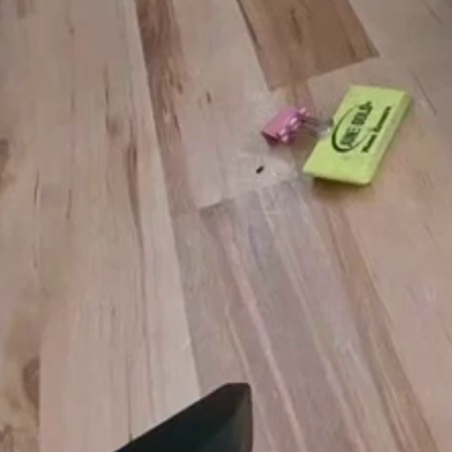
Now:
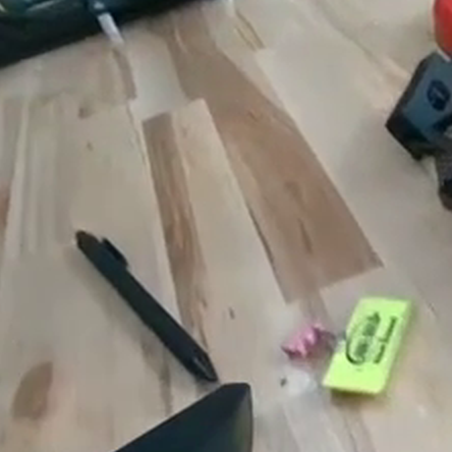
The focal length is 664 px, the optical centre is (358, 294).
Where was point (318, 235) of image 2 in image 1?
[310, 22]
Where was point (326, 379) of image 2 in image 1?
[307, 166]
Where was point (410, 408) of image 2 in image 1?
[396, 200]
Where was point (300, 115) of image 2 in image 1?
out of view
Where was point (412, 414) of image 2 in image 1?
[398, 206]
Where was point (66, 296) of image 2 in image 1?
[25, 72]
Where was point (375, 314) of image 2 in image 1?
[367, 103]
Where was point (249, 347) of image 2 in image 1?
[225, 131]
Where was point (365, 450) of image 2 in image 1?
[344, 242]
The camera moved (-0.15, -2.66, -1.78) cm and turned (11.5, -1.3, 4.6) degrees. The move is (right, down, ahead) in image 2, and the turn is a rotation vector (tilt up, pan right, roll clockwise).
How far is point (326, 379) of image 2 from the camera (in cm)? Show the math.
Same point in image 1: (307, 166)
Lens distortion: small
With the camera's turn undone = (307, 166) rotated by (-11.5, 1.3, -4.6) degrees = (318, 305)
Parallax in y = 305 - 379 = -74 px
Pixels from centre = 305 - 294 = 11 px
Depth = (focal length * move down - pixels from centre * move ahead) / parallax = (664 * (-2.66) - 11 * (-1.78)) / (-74) = (-1766.24 - (-19.58)) / (-74) = -1746.66 / (-74) = 23.6 cm
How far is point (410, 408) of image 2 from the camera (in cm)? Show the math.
Same point in image 1: (396, 200)
Lens distortion: small
With the camera's turn undone = (396, 200) rotated by (-11.5, 1.3, -4.6) degrees = (409, 330)
Parallax in y = 330 - 408 = -78 px
Pixels from centre = 330 - 294 = 36 px
Depth = (focal length * move down - pixels from centre * move ahead) / parallax = (664 * (-2.66) - 36 * (-1.78)) / (-78) = (-1766.24 - (-64.08)) / (-78) = -1702.16 / (-78) = 21.8 cm
